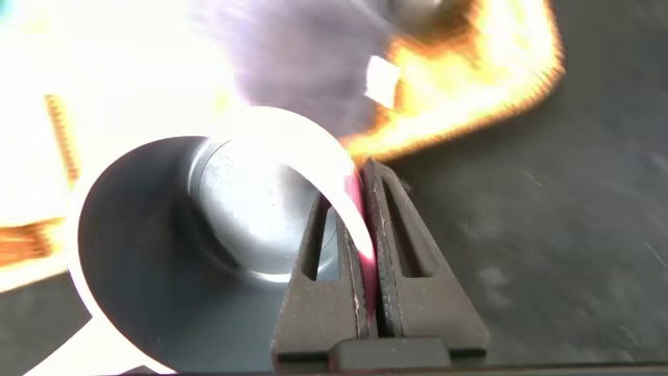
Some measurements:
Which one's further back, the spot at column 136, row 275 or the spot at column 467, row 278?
the spot at column 467, row 278

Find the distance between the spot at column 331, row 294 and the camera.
6.2 cm

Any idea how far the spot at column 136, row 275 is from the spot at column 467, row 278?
21.1 cm

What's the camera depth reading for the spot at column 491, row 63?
20.4 cm

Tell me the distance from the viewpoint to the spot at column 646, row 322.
21.8 cm

